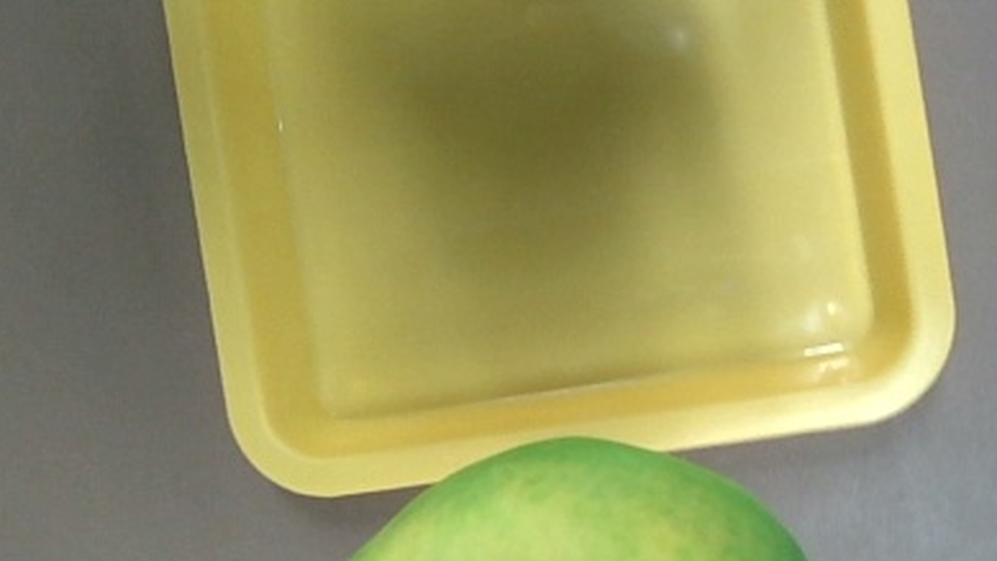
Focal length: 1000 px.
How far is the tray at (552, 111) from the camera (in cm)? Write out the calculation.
Real size ≈ 26.1 cm
Opposite edges: (181, 104), (905, 1)
Size in pixels = √((905 - 181)² + (104 - 1)²) = 731 px
Depth = focal length × real size / size in pixels = 1000 × 26.1 / 731 = 35.7 cm
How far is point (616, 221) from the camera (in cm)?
37.3
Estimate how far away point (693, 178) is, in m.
0.370
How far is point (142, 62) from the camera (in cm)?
39.7
